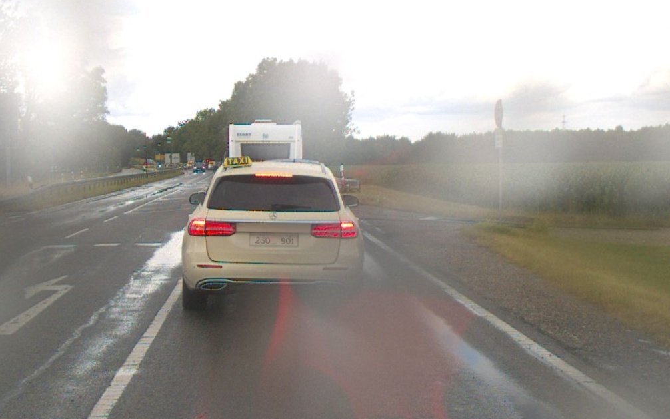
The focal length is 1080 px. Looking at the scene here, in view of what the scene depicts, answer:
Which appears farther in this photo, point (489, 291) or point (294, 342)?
point (489, 291)

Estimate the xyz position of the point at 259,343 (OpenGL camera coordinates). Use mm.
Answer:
(-674, -1130, -9557)

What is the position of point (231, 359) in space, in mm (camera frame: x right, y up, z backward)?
(-786, -1086, -8201)

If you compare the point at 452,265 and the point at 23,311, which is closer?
the point at 23,311

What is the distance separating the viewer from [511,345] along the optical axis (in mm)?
9100

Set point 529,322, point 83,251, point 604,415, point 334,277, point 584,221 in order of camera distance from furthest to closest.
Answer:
point 584,221 → point 83,251 → point 529,322 → point 334,277 → point 604,415

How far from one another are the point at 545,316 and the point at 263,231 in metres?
3.35

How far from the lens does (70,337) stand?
9.20 meters

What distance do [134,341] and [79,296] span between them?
132 inches

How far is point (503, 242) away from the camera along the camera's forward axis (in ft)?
69.4

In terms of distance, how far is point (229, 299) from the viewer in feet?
32.7

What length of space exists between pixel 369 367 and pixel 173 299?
4275 millimetres

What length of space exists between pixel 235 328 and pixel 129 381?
8.10 ft

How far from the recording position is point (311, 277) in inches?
392

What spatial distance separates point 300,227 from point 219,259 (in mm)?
810

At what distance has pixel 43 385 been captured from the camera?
7309mm

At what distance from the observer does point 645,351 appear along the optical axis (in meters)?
9.60

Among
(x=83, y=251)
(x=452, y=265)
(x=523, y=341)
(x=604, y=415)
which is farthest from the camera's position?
(x=83, y=251)

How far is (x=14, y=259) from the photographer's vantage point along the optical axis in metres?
16.9

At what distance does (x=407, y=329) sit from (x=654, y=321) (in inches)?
110

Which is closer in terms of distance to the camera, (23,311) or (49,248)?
(23,311)

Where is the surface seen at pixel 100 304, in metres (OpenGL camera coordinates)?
(-2.55, -0.98, -11.61)

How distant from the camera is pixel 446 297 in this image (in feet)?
40.1
